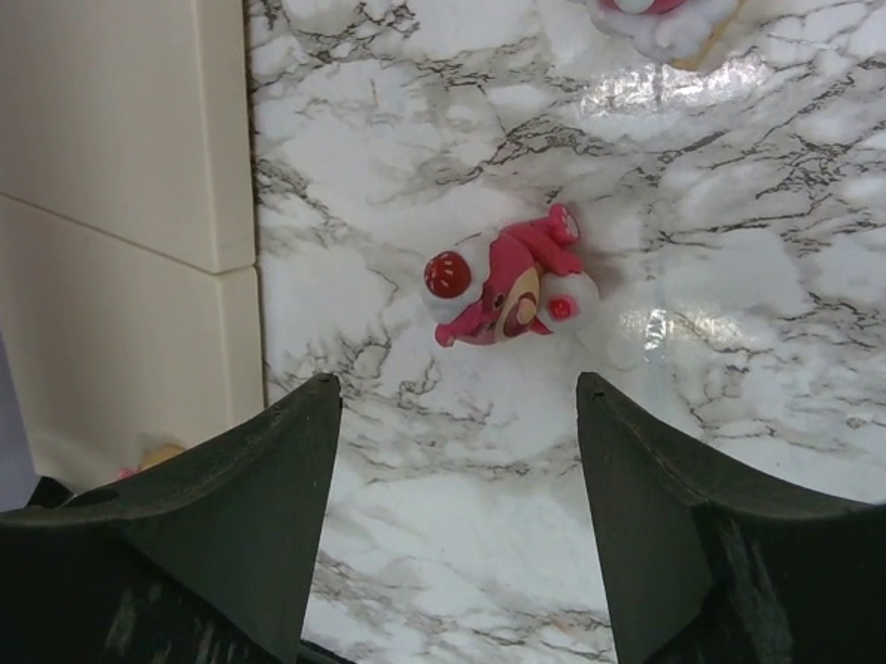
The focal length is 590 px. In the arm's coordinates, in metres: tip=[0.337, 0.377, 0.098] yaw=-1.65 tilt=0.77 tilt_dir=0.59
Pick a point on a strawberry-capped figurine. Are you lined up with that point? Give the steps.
Strawberry-capped figurine: pixel (501, 285)
Where the gripper would land, going straight down: (545, 327)
Error right in the image ≈ -0.005 m
Error up in the image ≈ 0.020 m
Image right, in the arm's axes = (cos(yaw), sin(yaw)) = (cos(-1.65), sin(-1.65)) = (-0.079, -0.997)
Image up, in the arm's axes = (-sin(yaw), cos(yaw)) = (0.997, -0.079)
Move = error right * image right + error up * image up = -0.005 * (-0.079, -0.997) + 0.020 * (0.997, -0.079) = (0.020, 0.003) m
Goal = tip + move = (0.337, 0.377) + (0.020, 0.003) = (0.357, 0.380) m
Length of the move = sqrt(0.020^2 + 0.003^2) = 0.02022 m
Lined up (within 0.02 m)? 0.02022 >= 0.02, so no
